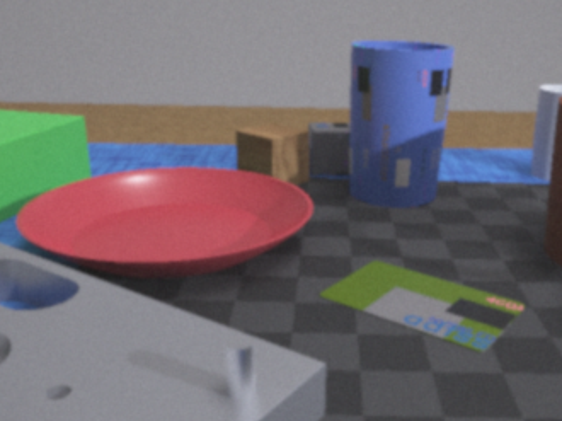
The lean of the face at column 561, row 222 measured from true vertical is 4 degrees.
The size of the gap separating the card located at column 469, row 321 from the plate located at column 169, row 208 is 35 millimetres.
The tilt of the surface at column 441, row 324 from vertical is 90 degrees.
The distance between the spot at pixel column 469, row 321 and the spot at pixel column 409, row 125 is 168 millimetres.
